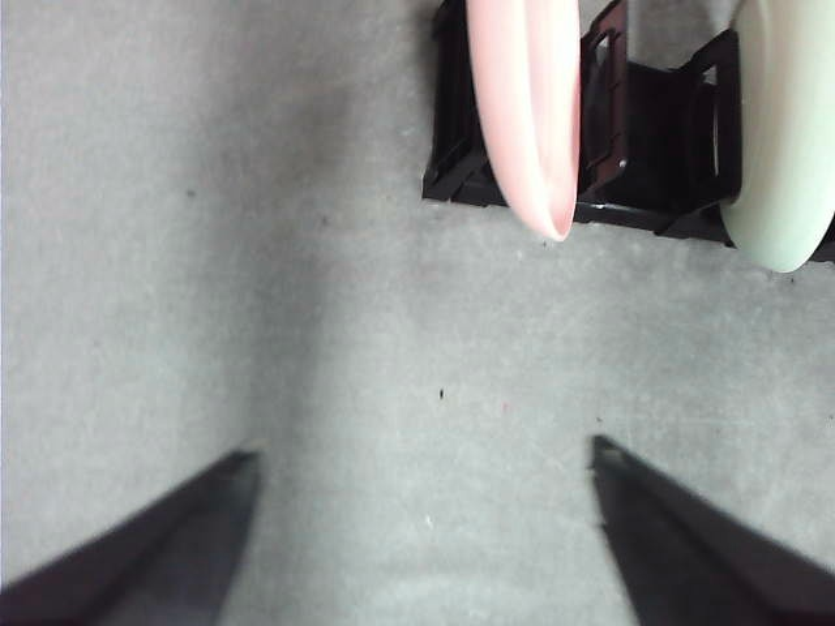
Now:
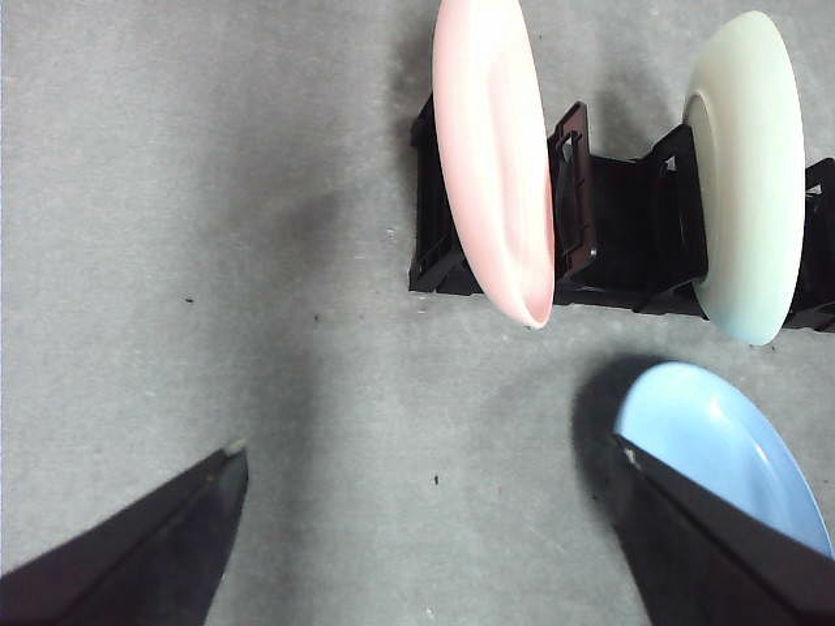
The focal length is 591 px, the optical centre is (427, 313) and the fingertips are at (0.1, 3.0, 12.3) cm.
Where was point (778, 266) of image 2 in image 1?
[818, 191]
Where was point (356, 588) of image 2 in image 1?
[357, 494]
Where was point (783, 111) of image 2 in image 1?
out of view
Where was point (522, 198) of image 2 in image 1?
[551, 99]
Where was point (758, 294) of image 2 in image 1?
[792, 219]
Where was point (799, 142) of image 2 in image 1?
out of view
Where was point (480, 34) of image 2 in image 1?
out of view
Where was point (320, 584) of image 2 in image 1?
[321, 488]
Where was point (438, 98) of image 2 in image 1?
out of view
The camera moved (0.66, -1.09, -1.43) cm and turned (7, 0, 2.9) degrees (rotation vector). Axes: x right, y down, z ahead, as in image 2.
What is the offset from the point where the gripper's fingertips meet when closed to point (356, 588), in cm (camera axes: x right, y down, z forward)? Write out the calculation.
Same point in image 1: (357, 494)
Lens distortion: small
Without the rotation = (357, 494) rotated by (-7, 0, -2.9) degrees = (365, 580)
Shift in x = 365 - 356 = 9 px, too small to triangulate
Depth ≈ 33.4 cm
Right of the camera = (x - centre x) · depth / focal length = (356 - 427) · 33.4 / 591 = -4.0 cm
Down from the camera = (y - centre y) · depth / focal length = (588 - 313) · 33.4 / 591 = 15.5 cm
Offset = (right, down, depth) - fingertips = (-4.0, 15.5, 33.4) - (0.1, 3.0, 12.3) = (-4.1, 12.5, 21.1) cm
Between the fingers? no
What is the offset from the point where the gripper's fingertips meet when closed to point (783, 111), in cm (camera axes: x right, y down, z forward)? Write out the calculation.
Same point in image 1: out of view, so can't triangulate
Depth ≈ 28.1 cm
Right of the camera = (x - centre x) · depth / focal length = (783 - 427) · 28.1 / 591 = 16.9 cm
Down from the camera = (y - centre y) · depth / focal length = (111 - 313) · 28.1 / 591 = -9.6 cm
Offset = (right, down, depth) - fingertips = (16.9, -9.6, 28.1) - (0.1, 3.0, 12.3) = (16.8, -12.6, 15.8) cm
Between the fingers? no
